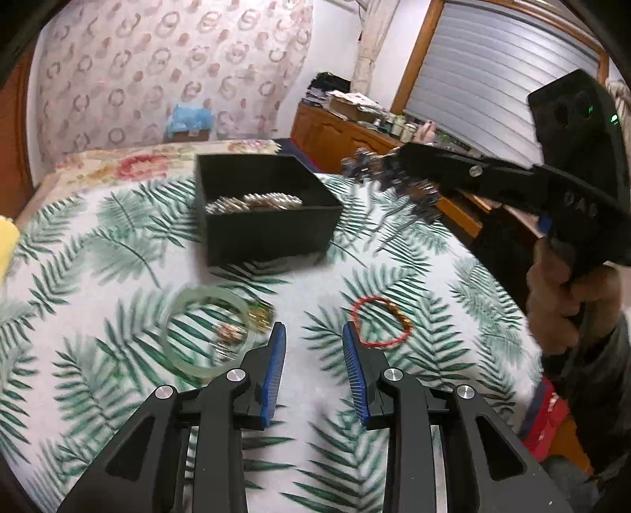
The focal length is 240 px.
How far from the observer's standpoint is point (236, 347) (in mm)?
155

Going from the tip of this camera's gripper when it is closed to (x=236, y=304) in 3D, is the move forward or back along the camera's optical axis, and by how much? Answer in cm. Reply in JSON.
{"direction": "forward", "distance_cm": 4.9}

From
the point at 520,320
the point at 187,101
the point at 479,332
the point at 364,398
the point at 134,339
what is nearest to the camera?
the point at 364,398

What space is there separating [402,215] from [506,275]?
620 millimetres

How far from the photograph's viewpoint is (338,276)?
239 millimetres

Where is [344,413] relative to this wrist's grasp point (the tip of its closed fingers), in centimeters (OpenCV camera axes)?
(2.0, 6.3, 1.2)

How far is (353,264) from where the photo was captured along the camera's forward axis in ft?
0.845

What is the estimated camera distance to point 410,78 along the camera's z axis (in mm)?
1411

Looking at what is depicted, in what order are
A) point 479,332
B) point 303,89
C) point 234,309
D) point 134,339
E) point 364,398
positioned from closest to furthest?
point 364,398 < point 134,339 < point 234,309 < point 479,332 < point 303,89

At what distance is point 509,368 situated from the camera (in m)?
0.208

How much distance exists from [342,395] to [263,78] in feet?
7.292

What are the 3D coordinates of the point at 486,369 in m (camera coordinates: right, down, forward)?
(0.187, 0.110, 0.200)

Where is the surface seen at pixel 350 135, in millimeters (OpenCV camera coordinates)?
(250, -960, 1557)

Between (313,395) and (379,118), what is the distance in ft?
6.374

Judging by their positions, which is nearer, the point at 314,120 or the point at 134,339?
the point at 134,339

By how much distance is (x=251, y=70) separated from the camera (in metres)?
1.432

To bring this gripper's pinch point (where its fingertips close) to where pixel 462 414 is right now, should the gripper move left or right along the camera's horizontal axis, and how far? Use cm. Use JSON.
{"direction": "right", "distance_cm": 4.6}

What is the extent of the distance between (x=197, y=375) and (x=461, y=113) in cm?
197.2

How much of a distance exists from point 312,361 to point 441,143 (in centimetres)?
176.5

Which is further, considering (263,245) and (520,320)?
(520,320)

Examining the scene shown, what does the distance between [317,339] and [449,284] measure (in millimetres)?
211

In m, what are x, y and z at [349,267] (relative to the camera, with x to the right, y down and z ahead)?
(0.035, -0.001, 0.253)

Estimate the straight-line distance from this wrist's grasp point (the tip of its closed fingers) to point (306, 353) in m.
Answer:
0.048

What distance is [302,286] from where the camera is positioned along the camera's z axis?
21.6 cm

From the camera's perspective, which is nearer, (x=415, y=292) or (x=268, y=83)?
(x=415, y=292)

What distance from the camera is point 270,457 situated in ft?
0.360

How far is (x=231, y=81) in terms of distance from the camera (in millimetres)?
1441
